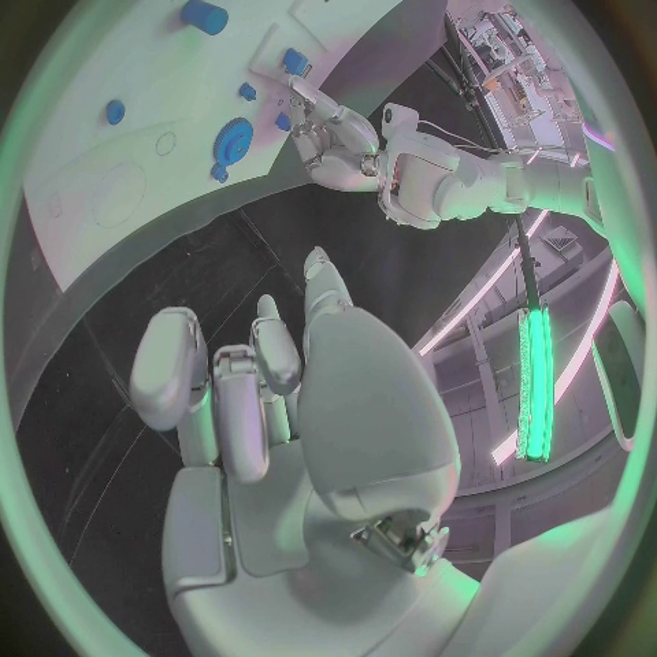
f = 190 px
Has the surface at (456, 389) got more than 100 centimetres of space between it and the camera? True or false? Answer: True
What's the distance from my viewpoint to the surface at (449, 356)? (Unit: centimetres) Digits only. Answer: 267.1
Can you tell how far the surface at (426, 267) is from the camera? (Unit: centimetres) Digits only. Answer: 102.6
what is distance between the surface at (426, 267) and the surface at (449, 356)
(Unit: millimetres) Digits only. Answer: 2331
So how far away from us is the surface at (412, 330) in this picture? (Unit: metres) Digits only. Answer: 1.257
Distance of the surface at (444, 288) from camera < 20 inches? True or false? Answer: False
